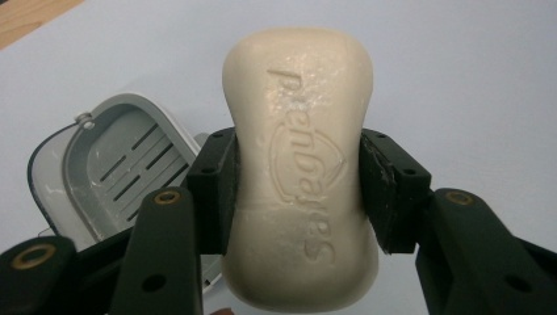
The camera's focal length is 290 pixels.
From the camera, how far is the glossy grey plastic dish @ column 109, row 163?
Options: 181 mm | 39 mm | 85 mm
181 mm
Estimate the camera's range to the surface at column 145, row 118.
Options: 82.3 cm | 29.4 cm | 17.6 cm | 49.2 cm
17.6 cm
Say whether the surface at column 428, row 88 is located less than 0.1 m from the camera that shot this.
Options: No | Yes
No
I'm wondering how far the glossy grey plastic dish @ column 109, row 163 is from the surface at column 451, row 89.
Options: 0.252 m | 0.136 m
0.252 m
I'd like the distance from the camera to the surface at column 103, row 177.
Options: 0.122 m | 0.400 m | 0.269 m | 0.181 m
0.181 m
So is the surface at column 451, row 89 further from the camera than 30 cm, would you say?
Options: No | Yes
No
